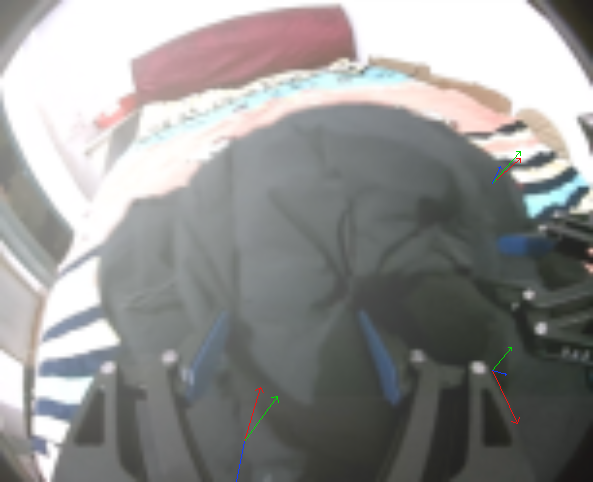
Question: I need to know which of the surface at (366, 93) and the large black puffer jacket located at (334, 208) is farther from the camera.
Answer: surface at (366, 93)

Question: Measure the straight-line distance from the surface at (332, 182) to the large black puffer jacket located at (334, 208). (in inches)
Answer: 0.6

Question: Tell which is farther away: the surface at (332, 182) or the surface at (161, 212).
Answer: surface at (161, 212)

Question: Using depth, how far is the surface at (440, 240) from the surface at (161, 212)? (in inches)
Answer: 8.2

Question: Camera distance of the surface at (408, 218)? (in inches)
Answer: 4.4

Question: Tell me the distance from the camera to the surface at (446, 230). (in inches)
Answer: 4.3

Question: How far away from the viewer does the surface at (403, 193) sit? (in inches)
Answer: 4.3

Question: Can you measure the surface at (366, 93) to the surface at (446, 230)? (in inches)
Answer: 34.1

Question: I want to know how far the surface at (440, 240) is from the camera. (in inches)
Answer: 4.2

